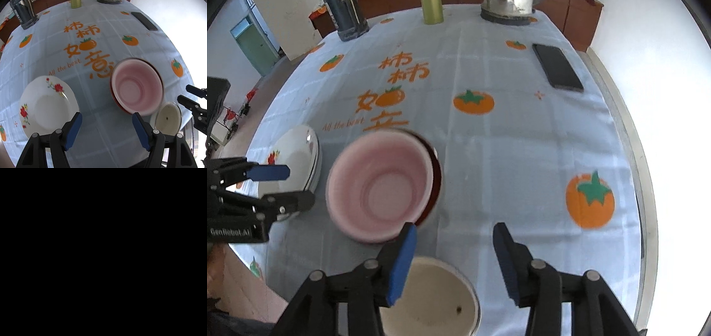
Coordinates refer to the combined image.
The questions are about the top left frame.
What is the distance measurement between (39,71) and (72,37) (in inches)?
6.31

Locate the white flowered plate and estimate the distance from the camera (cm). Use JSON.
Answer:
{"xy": [48, 106], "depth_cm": 18.2}

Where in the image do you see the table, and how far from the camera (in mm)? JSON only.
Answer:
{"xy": [100, 132], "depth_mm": 188}

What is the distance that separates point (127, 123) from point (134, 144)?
0.065 metres

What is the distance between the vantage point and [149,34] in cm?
30.4

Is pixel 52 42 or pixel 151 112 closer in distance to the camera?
pixel 151 112

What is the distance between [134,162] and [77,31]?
471 mm

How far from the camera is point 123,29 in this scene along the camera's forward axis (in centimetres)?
29.4

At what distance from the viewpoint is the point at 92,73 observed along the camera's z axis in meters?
0.230

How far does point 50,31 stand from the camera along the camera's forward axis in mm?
277

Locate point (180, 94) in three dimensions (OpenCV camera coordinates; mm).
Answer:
(284, 32, 234)

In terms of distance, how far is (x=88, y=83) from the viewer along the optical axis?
221mm

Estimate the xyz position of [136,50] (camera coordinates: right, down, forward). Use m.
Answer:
(0.108, -0.112, 0.265)

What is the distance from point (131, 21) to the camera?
12.63 inches

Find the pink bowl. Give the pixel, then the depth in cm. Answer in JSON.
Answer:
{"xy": [136, 87], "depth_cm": 21.3}

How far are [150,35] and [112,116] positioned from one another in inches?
14.02

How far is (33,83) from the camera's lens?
0.557 ft

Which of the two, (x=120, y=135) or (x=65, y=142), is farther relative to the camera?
(x=120, y=135)

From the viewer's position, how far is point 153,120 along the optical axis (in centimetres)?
17.7
